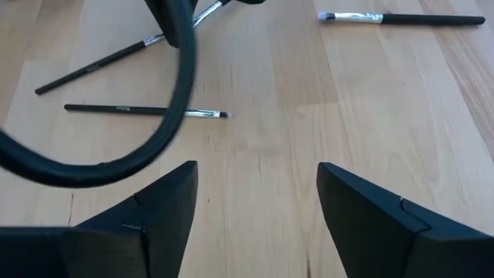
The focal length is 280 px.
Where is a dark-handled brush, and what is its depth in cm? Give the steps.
Location: (356, 17)
Edges: (318, 17), (483, 21)
Apparent size = √((483 − 318)² + (21 − 17)²) = 165 px
Real size ≈ 13.7 cm
Depth = focal length × real size / apparent size = 280 × 13.7 / 165 = 23.2 cm
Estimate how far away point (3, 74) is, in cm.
26.2
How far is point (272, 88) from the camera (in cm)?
23.0
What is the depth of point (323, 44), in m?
0.245
